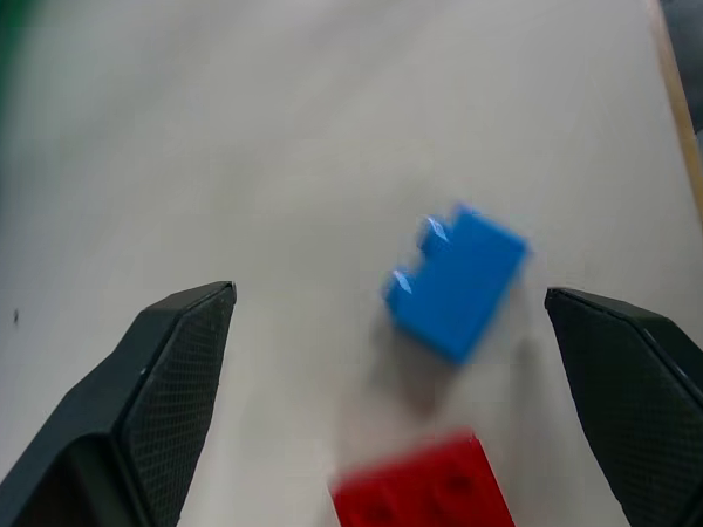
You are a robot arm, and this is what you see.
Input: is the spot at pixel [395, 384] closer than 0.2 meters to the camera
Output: Yes
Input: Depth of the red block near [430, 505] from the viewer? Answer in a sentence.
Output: The estimated depth of the red block near [430, 505] from the camera is 88 millimeters.
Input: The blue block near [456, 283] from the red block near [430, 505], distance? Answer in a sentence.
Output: The 3D distance between the blue block near [456, 283] and the red block near [430, 505] comes to 48 millimeters.
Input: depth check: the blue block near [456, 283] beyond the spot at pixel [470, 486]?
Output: Yes
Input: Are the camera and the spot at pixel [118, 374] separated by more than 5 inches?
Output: No
